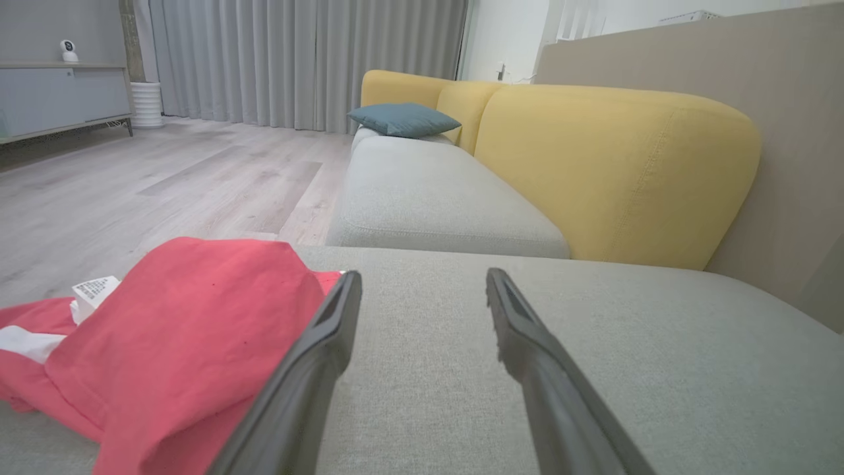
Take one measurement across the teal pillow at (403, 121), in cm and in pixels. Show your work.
Actual size ≈ 57.9 cm
Edge pixels: (355, 121), (457, 121)
Size in pixels = 457 − 355 = 102 px
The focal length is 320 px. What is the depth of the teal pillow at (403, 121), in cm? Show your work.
Distance = focal length × actual size / size in pixels = 320 × 57.9 / 102 = 181.6 cm
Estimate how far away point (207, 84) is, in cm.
322.7
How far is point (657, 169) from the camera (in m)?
0.632
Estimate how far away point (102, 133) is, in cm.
235.0
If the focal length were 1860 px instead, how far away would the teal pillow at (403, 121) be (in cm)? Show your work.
Distance = focal length × actual size / size in pixels = 1860 × 57.9 / 102 = 1055.8 cm
